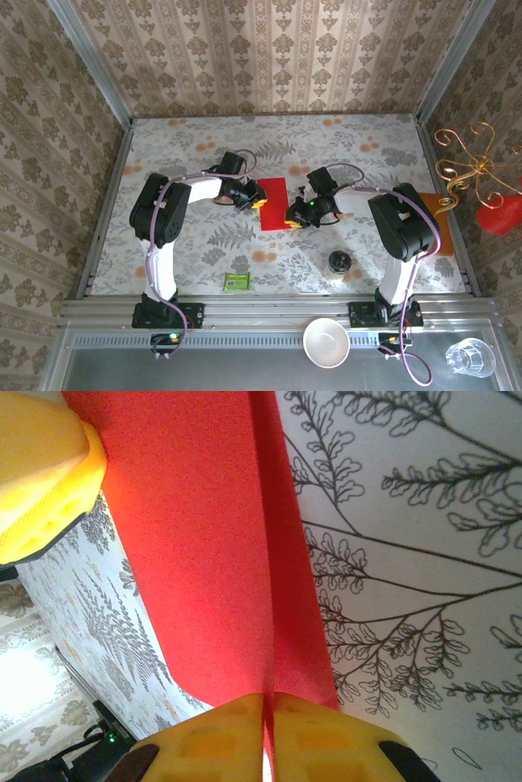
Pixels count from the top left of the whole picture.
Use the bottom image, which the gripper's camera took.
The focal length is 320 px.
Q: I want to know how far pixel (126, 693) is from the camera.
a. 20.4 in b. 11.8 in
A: b
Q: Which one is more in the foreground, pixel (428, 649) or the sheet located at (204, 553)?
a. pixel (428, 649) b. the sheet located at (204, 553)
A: a
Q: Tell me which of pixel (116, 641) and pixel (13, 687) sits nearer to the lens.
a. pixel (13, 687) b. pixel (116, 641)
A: b
